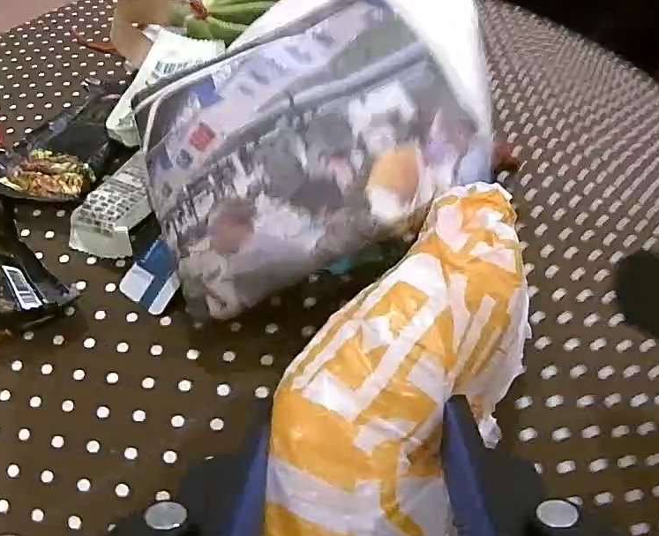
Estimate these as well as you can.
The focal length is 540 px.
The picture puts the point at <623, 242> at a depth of 22.8cm.
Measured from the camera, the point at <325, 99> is 17.3cm away.
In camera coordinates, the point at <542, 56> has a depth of 36.3cm.
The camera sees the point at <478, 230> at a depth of 12.7cm.
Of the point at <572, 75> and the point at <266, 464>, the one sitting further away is the point at <572, 75>.
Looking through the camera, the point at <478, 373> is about 12.1cm away.
